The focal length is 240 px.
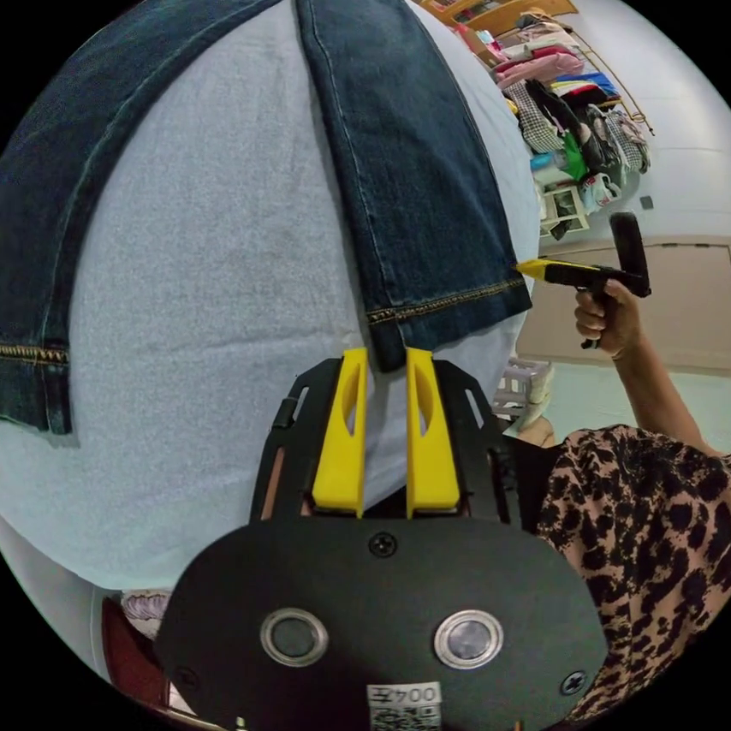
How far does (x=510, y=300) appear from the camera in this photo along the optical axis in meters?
0.357

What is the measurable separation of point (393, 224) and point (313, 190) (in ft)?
0.290

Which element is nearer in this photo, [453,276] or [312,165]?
[312,165]

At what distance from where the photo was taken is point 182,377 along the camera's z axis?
0.146 metres

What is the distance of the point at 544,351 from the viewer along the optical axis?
231.4cm

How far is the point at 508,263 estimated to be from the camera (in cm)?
35.4

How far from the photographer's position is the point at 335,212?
19.5 cm

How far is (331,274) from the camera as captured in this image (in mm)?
201

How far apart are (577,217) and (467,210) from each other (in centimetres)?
233.6

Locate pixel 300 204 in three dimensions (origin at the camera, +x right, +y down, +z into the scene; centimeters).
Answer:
(-5.9, -13.9, 17.7)

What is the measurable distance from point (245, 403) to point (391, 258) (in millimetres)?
189

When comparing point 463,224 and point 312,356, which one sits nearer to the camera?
point 312,356

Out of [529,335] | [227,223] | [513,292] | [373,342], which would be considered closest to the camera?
[227,223]

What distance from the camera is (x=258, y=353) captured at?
0.577 feet

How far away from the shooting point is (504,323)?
37.3 centimetres

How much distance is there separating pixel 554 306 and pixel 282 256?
295.9cm

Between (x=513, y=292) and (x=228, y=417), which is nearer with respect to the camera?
(x=228, y=417)

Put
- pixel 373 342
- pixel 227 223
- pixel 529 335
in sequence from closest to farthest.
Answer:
pixel 227 223 < pixel 373 342 < pixel 529 335

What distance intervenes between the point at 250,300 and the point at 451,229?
0.261 metres

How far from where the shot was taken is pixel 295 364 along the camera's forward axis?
0.193 m

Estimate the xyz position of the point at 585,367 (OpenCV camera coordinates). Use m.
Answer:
(2.477, 0.045, 2.017)

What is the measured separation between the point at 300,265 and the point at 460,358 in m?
0.231

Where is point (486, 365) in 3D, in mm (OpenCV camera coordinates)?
(193, 0, 352)
